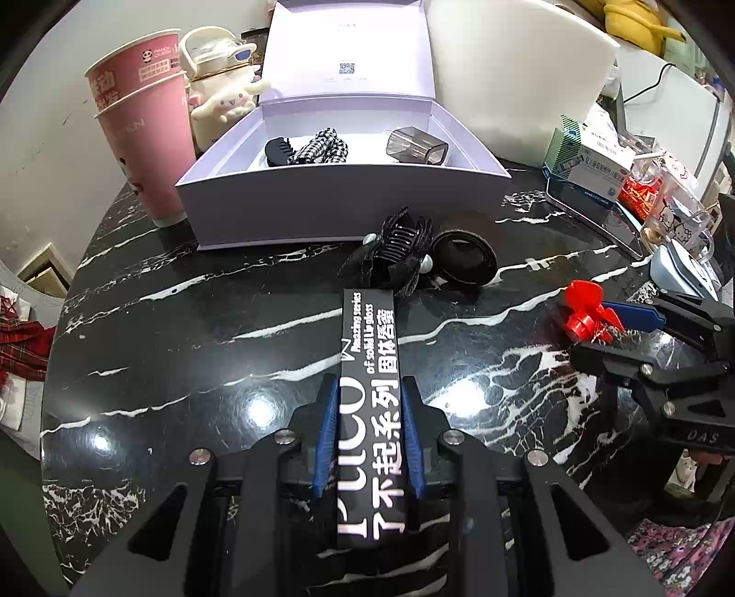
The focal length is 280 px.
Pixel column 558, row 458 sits 4 inches from the camera.
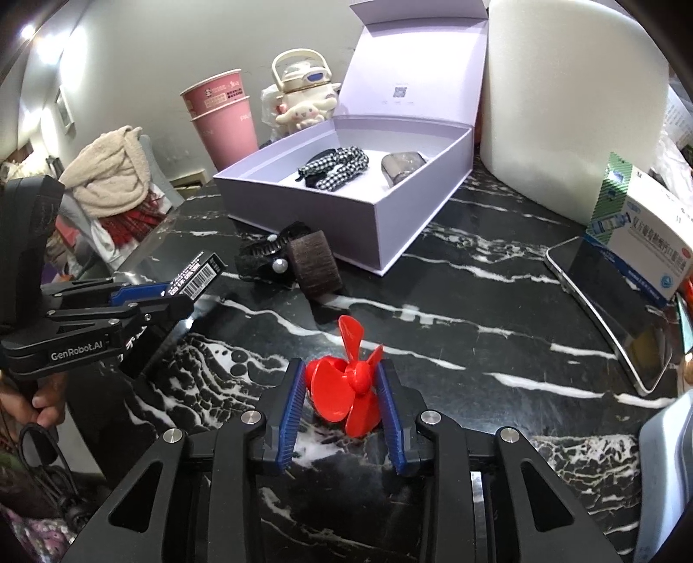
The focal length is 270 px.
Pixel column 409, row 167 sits 9 inches from the camera.
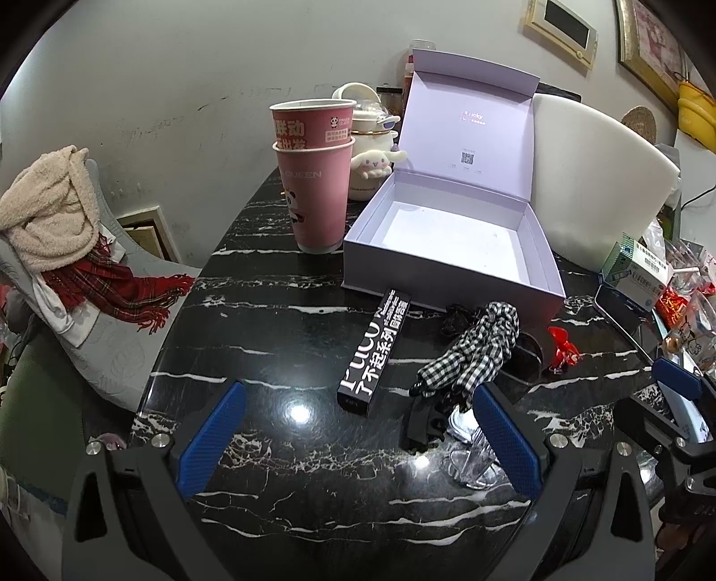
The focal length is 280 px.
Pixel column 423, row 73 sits 14 inches from the camera.
